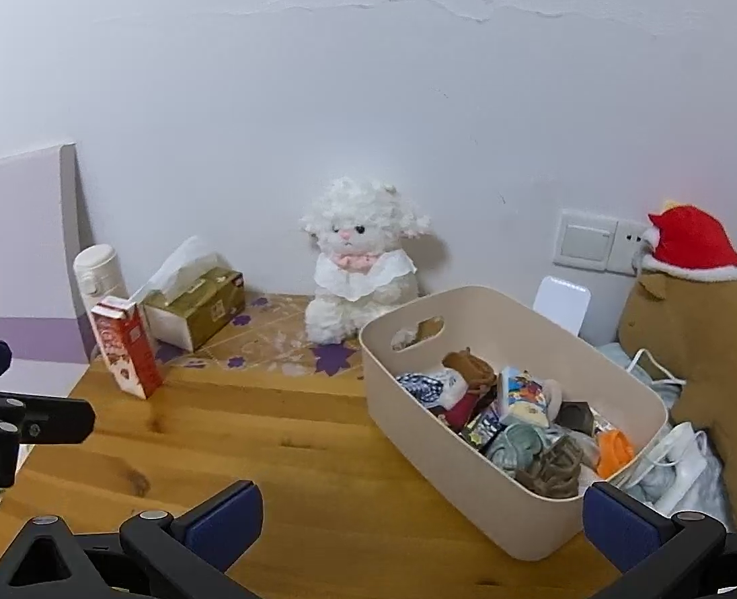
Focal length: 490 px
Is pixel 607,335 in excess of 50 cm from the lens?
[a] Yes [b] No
a
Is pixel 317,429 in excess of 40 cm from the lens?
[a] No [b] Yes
b
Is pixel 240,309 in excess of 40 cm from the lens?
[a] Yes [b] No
a
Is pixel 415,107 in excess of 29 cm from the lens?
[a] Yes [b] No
a
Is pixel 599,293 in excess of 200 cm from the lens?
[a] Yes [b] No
b
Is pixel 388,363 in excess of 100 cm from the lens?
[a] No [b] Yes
a
